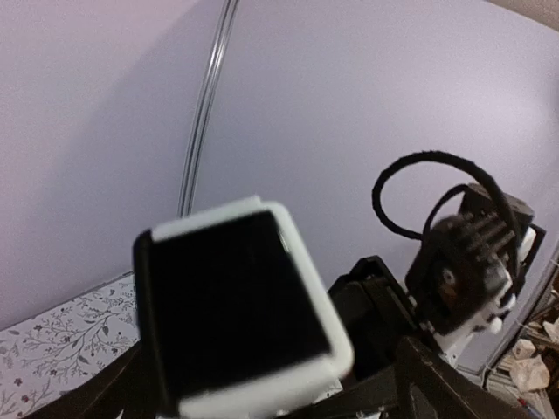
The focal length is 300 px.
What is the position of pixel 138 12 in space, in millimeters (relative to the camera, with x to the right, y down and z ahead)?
(-291, -405, 487)

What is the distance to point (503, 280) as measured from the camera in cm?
8.0

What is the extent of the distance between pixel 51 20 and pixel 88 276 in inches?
22.38

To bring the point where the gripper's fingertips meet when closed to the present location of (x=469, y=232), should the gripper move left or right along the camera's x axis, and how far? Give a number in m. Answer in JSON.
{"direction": "right", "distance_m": 0.069}

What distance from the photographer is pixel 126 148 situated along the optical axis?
0.619m

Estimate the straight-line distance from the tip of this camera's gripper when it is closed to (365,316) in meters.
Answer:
0.079

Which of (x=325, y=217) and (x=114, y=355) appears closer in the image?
(x=114, y=355)

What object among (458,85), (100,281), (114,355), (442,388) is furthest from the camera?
(100,281)

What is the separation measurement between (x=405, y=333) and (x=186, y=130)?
2.573 feet

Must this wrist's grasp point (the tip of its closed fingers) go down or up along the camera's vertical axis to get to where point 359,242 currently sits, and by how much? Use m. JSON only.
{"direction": "down", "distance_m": 0.038}

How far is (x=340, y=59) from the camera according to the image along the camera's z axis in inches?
25.57

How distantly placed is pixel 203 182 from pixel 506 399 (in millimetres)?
1093

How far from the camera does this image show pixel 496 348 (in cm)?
59.7

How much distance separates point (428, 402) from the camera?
0.071 m

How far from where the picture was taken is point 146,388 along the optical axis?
0.075 meters

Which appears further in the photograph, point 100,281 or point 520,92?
point 100,281

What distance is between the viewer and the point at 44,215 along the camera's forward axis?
46.7 cm

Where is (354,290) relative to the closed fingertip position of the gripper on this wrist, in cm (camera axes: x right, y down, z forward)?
(4.2, -0.5, 6.4)

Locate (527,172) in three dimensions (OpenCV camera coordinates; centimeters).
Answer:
(57.8, -7.7, 51.7)

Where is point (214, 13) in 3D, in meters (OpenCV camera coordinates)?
(-0.173, -0.529, 0.691)

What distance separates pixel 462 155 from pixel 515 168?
140 millimetres

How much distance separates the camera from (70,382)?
0.374 metres

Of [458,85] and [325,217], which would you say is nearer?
[458,85]

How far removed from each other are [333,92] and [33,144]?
65.2cm

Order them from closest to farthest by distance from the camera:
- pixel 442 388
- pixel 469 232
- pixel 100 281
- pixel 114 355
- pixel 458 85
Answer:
pixel 442 388 < pixel 469 232 < pixel 114 355 < pixel 458 85 < pixel 100 281

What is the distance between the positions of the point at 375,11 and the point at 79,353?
986mm

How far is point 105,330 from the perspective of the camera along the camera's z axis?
523mm
